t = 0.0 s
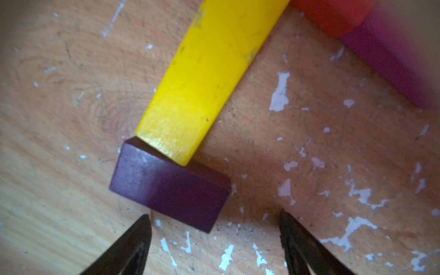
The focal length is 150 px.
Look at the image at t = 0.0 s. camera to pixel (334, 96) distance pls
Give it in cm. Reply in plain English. It's roughly 8.6 centimeters from the lens.
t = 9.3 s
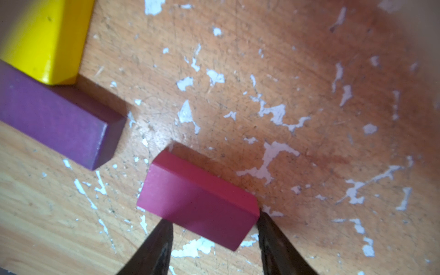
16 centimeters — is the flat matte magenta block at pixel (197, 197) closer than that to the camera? Yes
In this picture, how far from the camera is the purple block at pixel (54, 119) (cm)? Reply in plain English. It's about 7.4 centimeters away.
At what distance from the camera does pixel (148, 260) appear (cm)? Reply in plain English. Maybe 6.5 centimeters.
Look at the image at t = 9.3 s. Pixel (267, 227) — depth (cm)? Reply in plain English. Around 8.1 centimeters.
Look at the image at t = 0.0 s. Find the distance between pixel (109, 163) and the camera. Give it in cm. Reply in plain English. Looks like 9.5 centimeters.
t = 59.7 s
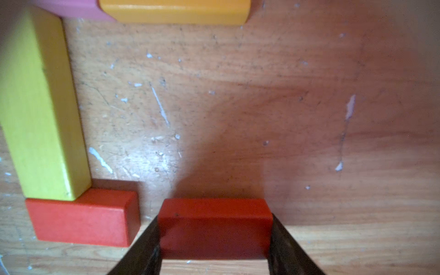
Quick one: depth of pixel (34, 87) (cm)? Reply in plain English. That's 7.5 centimeters.
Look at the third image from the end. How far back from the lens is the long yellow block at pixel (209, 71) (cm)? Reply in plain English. I'd say 7.0 centimeters.
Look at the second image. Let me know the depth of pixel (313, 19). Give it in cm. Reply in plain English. About 6.9 centimeters.
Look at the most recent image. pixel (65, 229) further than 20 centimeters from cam No
